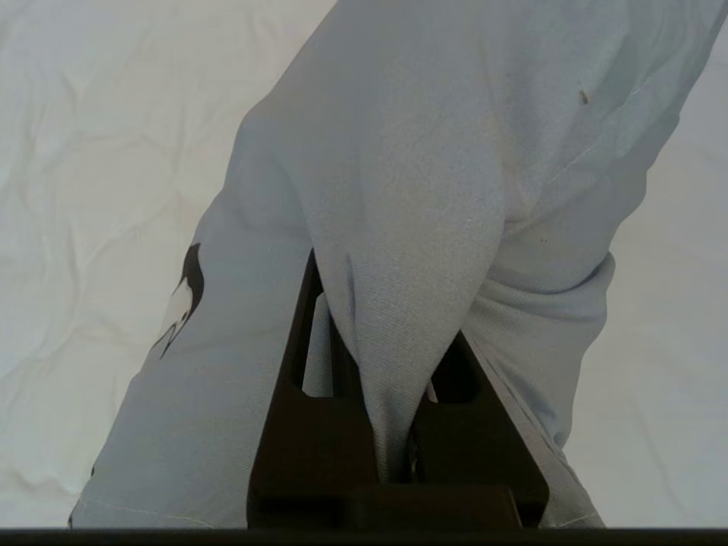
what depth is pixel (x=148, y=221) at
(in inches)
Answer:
23.9 in
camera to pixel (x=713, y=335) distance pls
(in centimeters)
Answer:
48.6 cm
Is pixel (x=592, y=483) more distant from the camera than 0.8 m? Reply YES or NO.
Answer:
NO
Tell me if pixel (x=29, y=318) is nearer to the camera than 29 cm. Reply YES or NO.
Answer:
NO
